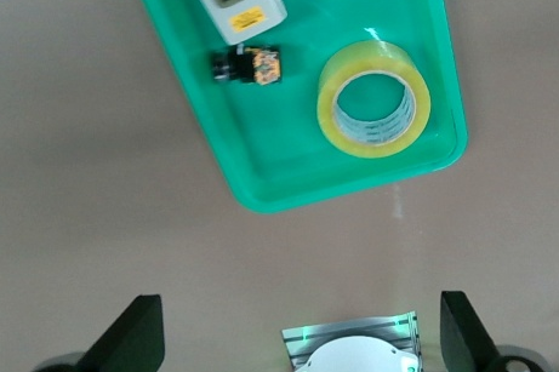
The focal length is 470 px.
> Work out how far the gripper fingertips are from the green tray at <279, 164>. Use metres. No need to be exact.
approx. 0.38 metres
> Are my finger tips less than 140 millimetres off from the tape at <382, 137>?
no
